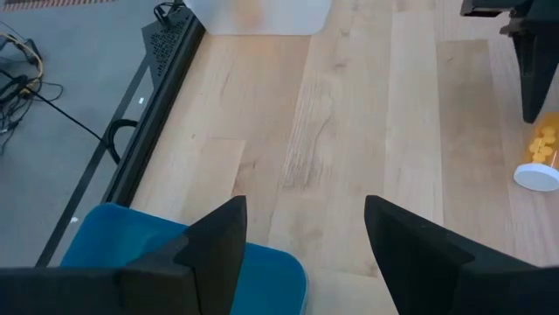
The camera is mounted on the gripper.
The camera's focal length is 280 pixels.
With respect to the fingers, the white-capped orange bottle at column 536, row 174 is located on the right.
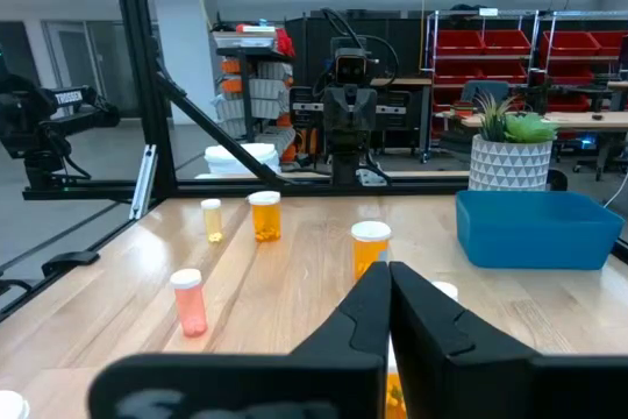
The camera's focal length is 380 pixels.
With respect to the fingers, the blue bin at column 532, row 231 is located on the right.
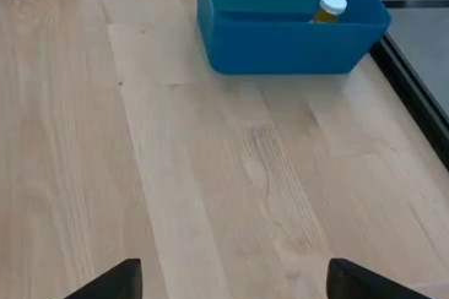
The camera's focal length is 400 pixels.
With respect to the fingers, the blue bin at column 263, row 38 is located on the right.
